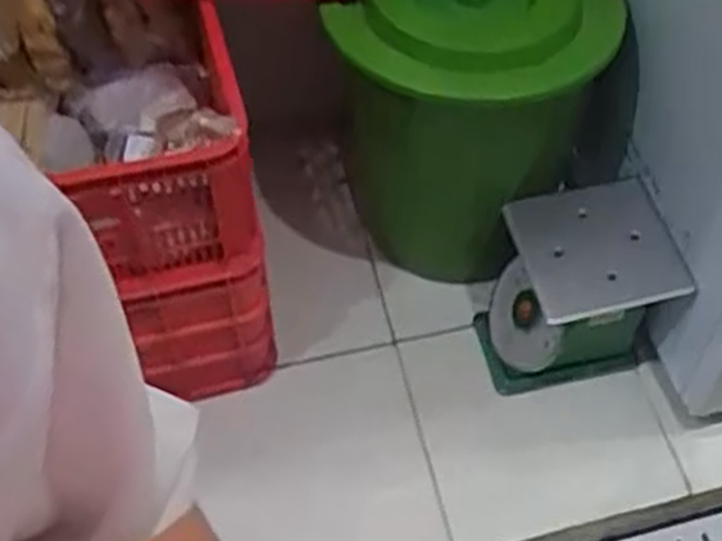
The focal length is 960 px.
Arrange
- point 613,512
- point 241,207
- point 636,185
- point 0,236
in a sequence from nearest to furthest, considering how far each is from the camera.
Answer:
1. point 0,236
2. point 241,207
3. point 636,185
4. point 613,512

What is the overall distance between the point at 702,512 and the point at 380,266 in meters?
0.654

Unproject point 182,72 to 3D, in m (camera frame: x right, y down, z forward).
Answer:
(-0.238, -0.268, 1.325)

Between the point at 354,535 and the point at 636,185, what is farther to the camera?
the point at 354,535

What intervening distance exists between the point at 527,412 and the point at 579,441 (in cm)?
9.6

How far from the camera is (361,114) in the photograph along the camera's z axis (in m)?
1.411

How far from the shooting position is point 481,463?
5.061 ft

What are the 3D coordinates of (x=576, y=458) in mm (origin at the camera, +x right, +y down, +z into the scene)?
(348, 304, 1527)

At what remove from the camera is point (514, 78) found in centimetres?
118.2

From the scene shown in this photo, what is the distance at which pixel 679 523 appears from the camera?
1.441 metres

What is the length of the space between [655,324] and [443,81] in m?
0.528

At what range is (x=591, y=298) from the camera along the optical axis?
1.391 metres

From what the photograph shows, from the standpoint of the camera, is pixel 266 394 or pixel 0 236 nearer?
pixel 0 236

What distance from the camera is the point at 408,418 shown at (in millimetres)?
1563

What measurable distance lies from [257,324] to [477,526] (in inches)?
18.64

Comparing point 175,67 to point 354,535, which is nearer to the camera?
point 175,67

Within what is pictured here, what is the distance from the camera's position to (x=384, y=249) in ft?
5.520

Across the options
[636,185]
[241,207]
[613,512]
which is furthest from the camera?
[613,512]

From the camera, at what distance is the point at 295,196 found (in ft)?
5.505

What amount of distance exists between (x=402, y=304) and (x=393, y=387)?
0.138 meters

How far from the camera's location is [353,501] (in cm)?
154.4

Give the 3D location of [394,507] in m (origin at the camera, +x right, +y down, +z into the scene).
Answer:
(0.054, 0.371, 1.522)

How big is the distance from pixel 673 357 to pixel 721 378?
100mm
